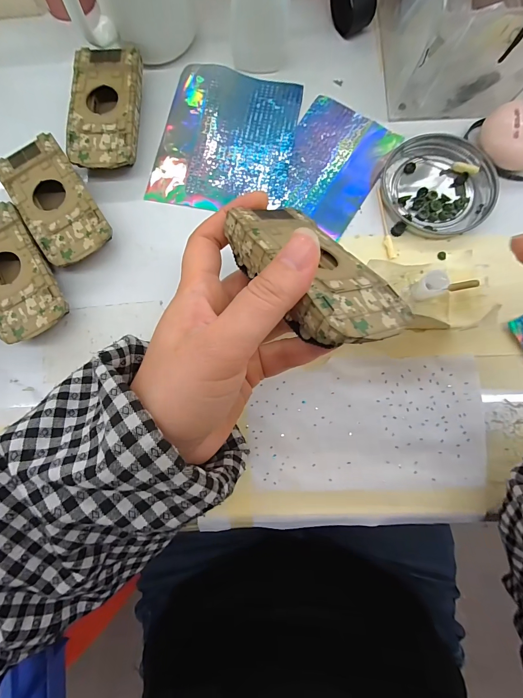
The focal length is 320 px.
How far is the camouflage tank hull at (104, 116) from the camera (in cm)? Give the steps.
Edges: (110, 48), (100, 169)
Actual size ~ 9.5 cm
Size in the image = sqrt((110 - 100)**2 + (169 - 48)**2) = 121 px
Depth = focal length * actual size / size in the image = 320 * 9.5 / 121 = 25.1 cm
